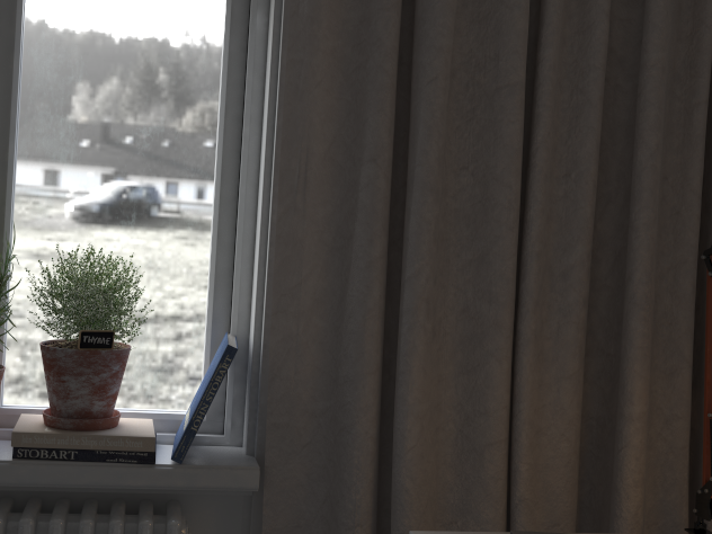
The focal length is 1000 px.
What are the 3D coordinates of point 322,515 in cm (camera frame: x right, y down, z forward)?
(-6, 43, 173)

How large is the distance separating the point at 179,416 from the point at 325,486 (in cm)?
32

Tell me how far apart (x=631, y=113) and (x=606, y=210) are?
180mm

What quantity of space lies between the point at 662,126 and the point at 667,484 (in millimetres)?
627

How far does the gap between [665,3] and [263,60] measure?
28.1 inches

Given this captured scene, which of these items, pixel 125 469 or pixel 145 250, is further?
pixel 145 250

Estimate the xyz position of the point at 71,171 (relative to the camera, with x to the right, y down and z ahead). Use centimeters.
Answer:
(-52, -18, 182)

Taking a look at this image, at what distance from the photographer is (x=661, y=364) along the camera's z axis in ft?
5.89

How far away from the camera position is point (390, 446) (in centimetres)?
176

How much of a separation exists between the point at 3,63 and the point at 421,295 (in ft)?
2.80

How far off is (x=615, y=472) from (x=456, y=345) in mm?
346

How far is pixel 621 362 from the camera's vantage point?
174cm

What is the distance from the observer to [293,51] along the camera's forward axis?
5.51ft

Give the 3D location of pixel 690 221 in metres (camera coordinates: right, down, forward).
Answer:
(0.59, -0.08, 1.79)

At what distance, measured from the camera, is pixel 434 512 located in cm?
172

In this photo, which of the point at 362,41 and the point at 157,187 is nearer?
the point at 362,41

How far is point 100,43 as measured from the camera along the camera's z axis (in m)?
1.82

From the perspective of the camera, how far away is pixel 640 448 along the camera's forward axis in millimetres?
1717

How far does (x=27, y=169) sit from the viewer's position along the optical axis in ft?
5.92

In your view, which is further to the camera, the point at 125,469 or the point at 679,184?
the point at 679,184

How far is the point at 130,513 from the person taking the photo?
5.75 feet
